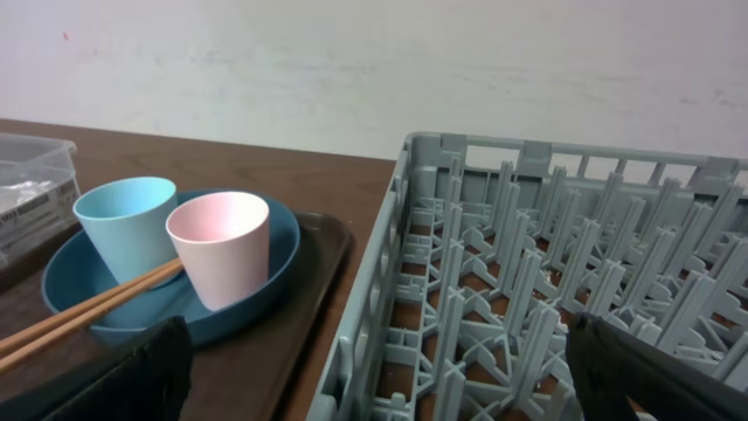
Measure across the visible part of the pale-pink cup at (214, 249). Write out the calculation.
Actual size: about 6.7 cm
Edges: (184, 264), (268, 225)
Size in the image = sqrt((268 - 184)^2 + (264 - 225)^2) = 93 px
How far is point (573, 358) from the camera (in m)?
0.093
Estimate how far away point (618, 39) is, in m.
0.483
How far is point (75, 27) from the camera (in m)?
0.642
